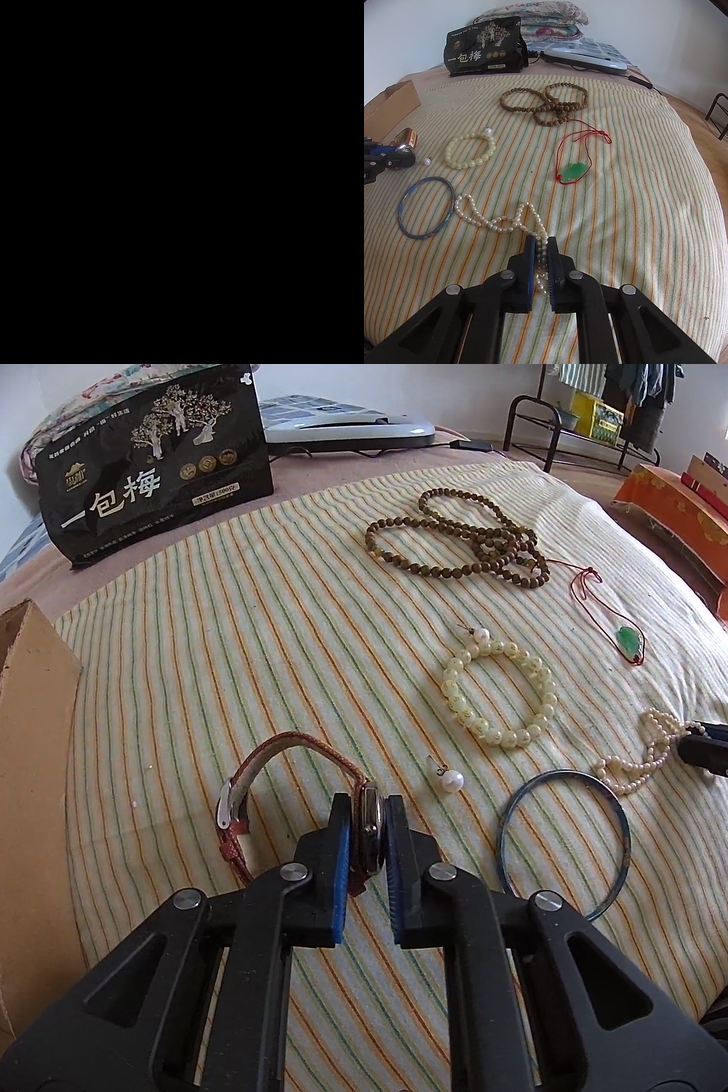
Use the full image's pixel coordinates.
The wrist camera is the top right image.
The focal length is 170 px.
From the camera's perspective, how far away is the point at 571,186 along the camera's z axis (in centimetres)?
15.3

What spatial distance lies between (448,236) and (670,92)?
6.573ft

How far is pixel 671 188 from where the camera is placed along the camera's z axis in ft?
0.520

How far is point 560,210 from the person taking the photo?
0.456ft

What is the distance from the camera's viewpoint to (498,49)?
0.317m

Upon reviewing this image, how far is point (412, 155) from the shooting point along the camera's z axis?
0.163 metres

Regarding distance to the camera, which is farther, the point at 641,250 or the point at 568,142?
the point at 568,142

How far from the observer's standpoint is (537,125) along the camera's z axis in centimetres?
20.7

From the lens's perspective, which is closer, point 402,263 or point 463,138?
point 402,263

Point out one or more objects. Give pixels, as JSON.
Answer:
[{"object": "red cord", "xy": [574, 169]}, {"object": "cream bead bracelet", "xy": [470, 151]}, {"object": "white pearl necklace", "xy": [490, 224]}, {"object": "blue bangle", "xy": [425, 208]}]

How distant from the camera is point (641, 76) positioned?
1.419ft

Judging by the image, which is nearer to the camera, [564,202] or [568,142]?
[564,202]

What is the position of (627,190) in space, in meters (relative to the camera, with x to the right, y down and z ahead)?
(0.076, 0.007, 0.151)

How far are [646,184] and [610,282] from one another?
0.348 ft

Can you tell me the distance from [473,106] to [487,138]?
0.097 m

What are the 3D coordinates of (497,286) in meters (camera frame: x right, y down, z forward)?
(-0.021, 0.046, 0.065)

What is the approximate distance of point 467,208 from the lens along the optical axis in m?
0.138

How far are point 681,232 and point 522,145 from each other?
0.187m
